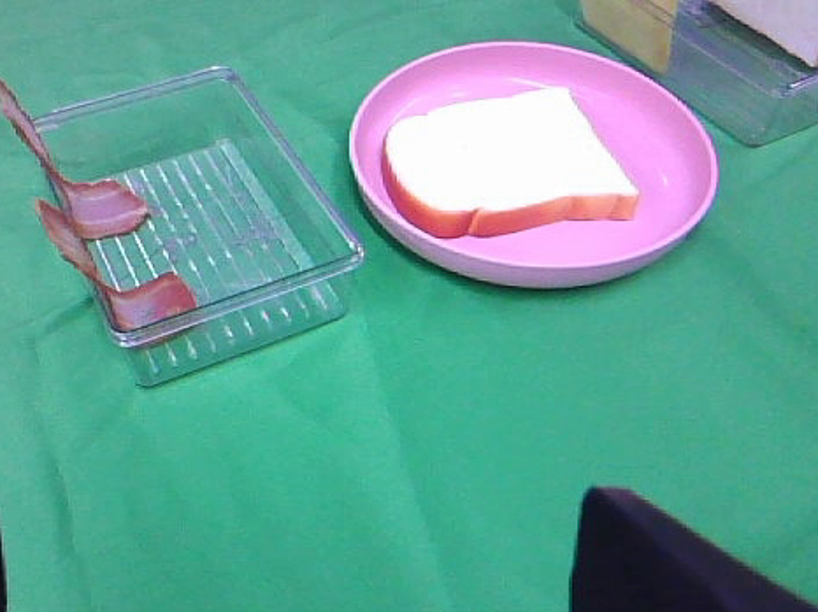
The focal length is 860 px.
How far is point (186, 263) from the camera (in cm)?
50.0
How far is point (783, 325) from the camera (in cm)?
45.9
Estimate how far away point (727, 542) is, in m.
0.38
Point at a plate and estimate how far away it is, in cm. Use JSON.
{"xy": [660, 144], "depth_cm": 53.4}
